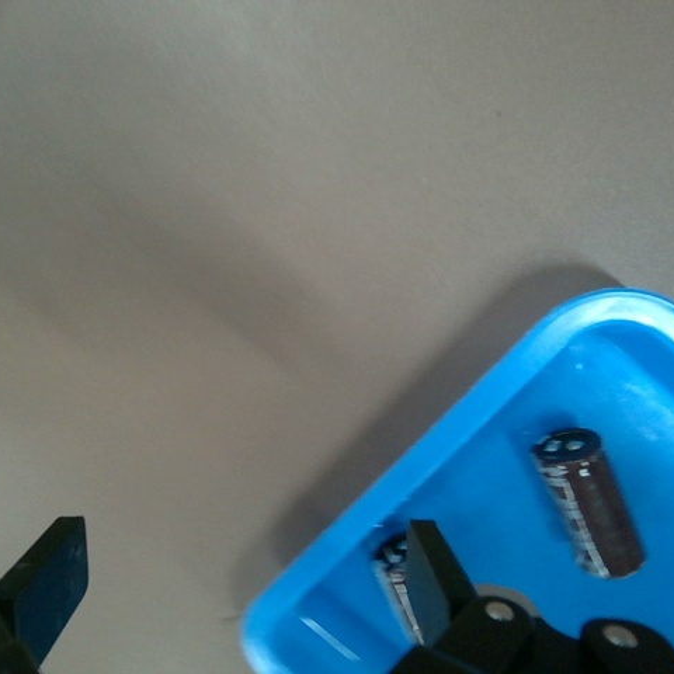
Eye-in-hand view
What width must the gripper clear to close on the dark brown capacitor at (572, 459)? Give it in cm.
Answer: 2.5
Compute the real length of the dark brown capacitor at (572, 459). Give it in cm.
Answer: 6.8
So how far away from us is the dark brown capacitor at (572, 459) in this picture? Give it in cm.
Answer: 23.0
